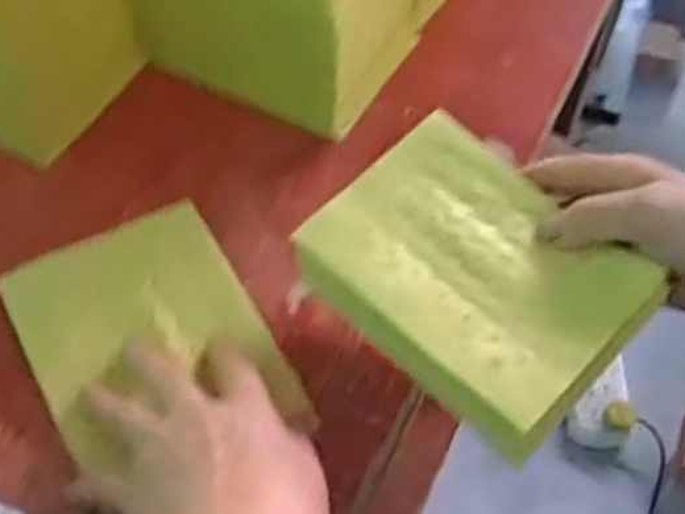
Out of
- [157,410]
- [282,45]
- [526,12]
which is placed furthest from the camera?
[526,12]

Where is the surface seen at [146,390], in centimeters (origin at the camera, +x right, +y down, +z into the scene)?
(-9.8, 6.7, 45.4)

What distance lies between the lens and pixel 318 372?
0.50 meters

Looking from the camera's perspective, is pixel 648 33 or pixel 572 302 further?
pixel 648 33

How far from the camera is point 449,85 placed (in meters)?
0.67

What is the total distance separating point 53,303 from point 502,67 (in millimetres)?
372

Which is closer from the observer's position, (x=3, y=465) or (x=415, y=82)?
(x=3, y=465)

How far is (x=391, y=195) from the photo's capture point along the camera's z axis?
49.3cm

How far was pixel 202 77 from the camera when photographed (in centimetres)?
61.9

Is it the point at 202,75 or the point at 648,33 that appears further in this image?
the point at 648,33

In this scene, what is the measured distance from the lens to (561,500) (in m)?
1.36

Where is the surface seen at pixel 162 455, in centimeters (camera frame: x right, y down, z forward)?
(-8.2, 9.1, 41.3)

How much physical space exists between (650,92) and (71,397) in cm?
161.3

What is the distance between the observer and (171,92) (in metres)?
0.59

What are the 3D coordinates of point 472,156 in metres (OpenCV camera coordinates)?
(0.073, -0.057, 0.507)

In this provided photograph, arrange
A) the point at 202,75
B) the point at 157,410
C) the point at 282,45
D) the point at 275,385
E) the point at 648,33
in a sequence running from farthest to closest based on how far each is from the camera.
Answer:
the point at 648,33
the point at 202,75
the point at 282,45
the point at 275,385
the point at 157,410

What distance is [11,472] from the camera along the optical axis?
0.47m

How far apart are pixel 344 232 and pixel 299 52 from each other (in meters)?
0.15

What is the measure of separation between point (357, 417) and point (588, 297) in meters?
0.14

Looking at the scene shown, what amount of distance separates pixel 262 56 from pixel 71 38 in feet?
0.48

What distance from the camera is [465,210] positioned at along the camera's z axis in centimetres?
49.1

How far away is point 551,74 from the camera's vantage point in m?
0.68

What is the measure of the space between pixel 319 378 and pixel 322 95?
195 mm
